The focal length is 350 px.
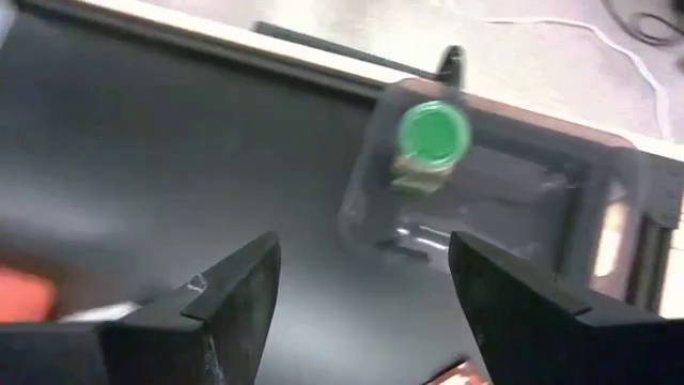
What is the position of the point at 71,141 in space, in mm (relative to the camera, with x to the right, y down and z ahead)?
(-292, -53, 373)

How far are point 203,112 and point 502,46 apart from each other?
1.23 meters

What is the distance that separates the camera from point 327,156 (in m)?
0.35

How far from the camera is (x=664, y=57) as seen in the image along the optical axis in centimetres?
119.4

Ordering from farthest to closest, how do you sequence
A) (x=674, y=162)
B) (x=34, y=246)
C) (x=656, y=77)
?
1. (x=656, y=77)
2. (x=34, y=246)
3. (x=674, y=162)

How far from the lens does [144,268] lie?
341 mm

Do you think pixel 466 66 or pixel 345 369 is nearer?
pixel 345 369

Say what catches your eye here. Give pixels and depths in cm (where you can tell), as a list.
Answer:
- green-capped jar (432, 137): 22.7 cm
- clear bin (469, 193)

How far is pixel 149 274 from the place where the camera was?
339mm

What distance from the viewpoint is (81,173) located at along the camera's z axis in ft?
1.20

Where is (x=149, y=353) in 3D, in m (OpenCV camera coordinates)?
(-0.024, 0.020, 0.043)

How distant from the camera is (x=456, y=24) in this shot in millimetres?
1281

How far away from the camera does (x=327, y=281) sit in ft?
1.07

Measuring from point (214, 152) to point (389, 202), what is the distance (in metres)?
0.19

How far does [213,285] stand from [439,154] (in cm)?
18.5

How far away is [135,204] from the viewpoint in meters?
0.35

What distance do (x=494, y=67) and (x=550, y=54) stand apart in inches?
8.25

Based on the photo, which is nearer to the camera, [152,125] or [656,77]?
[152,125]
